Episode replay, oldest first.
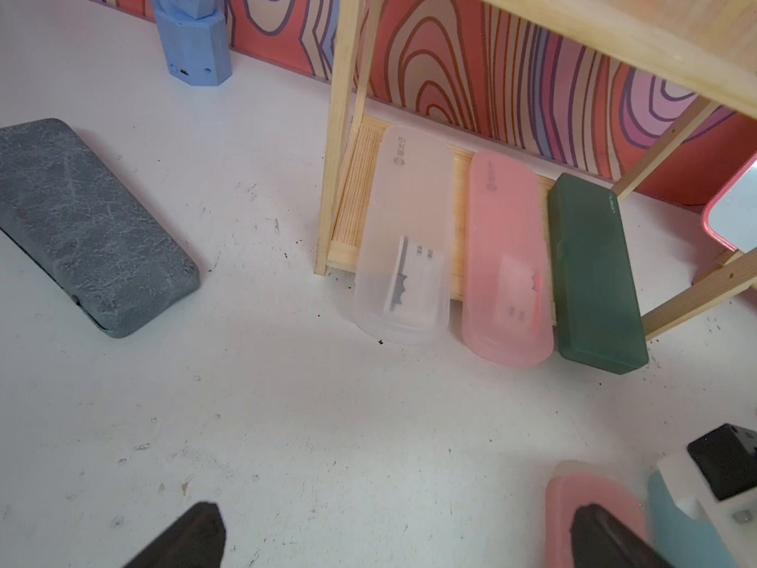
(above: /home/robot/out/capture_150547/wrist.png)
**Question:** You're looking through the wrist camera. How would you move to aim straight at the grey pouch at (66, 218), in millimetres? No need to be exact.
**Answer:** Move the gripper 220mm left and 36mm up.

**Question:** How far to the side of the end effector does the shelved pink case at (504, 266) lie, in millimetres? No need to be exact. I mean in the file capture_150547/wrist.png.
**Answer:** Just about 89mm right.

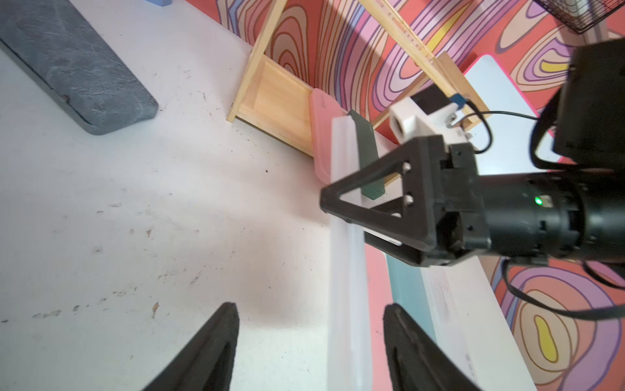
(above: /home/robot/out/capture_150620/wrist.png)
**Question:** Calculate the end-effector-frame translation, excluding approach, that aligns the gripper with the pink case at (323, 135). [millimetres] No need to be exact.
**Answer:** About 16mm right and 0mm up.

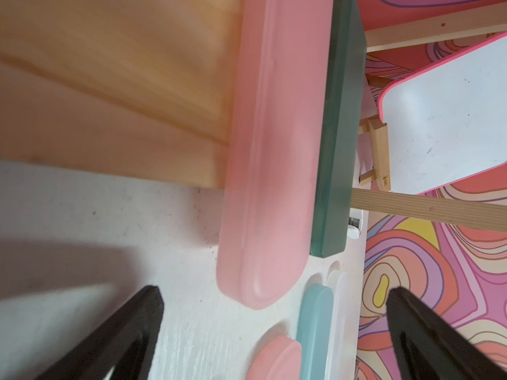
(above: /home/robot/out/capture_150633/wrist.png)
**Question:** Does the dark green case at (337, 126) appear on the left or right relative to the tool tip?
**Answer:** Right, no doubt.

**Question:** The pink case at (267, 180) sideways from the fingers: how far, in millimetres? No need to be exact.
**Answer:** That's 5mm left.

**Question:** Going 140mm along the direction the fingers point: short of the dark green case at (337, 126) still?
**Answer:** no

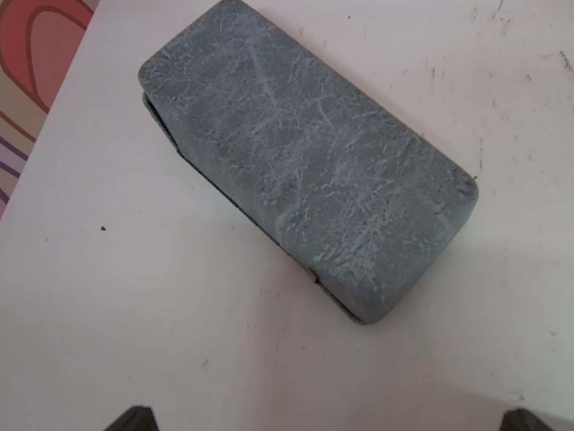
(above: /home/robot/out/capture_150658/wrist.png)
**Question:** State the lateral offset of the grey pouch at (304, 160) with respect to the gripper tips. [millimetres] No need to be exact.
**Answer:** Probably 11mm left.

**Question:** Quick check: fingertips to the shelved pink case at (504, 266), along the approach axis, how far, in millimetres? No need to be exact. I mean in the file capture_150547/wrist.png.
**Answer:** Approx. 240mm.

